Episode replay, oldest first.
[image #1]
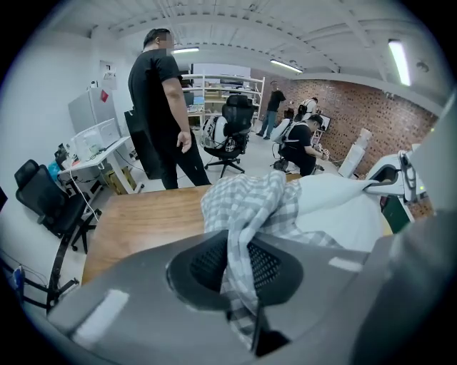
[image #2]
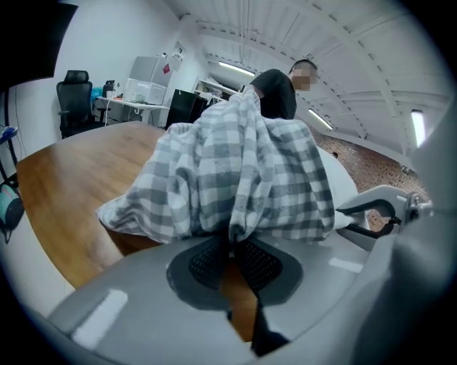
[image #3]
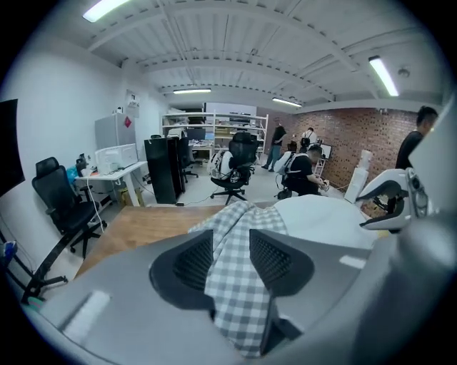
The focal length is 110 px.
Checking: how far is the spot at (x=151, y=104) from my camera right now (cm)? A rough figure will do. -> 221
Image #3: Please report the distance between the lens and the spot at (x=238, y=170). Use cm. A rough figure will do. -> 155
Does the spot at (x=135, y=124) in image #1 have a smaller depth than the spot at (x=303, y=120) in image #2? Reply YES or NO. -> YES
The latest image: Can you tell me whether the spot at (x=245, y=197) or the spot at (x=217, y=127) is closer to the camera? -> spot at (x=245, y=197)
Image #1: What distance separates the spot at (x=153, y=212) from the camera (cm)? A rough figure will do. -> 31
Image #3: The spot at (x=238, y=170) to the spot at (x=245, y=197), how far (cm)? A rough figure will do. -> 55
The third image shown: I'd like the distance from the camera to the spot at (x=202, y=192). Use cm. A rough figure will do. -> 190
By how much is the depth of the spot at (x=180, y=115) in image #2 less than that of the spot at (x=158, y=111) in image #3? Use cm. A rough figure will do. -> 137
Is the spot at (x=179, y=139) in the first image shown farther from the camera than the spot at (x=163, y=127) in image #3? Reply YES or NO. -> NO
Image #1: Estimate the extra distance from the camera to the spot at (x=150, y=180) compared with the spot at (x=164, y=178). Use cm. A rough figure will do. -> 47
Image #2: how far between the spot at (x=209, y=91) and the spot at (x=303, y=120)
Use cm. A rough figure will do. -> 378
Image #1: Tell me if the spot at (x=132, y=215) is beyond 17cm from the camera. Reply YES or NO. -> YES
